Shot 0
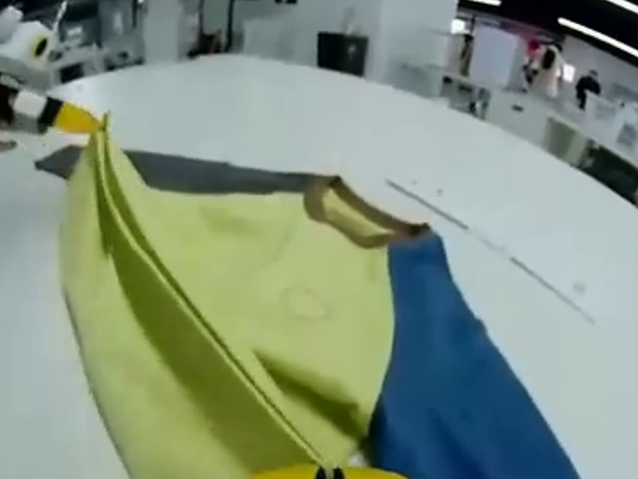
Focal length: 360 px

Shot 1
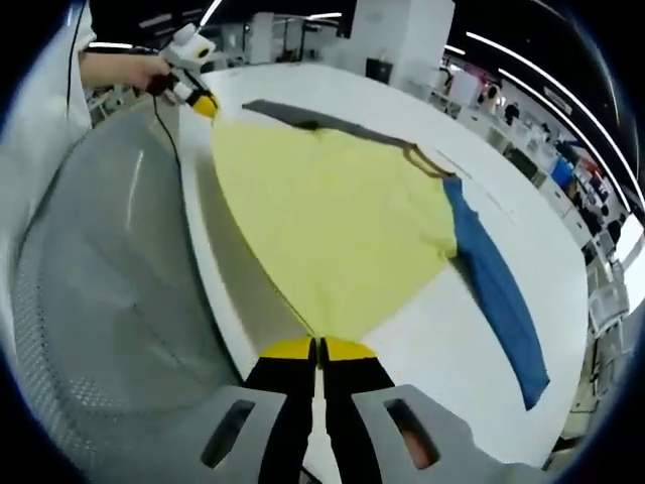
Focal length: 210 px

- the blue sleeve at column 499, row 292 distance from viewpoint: 21.4 centimeters.
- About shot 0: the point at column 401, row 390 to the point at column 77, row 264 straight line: 24.5 centimeters.
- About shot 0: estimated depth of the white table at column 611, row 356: 23.1 centimeters.
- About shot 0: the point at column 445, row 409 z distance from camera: 17.9 centimeters.
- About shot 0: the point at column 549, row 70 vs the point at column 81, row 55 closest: The point at column 549, row 70.
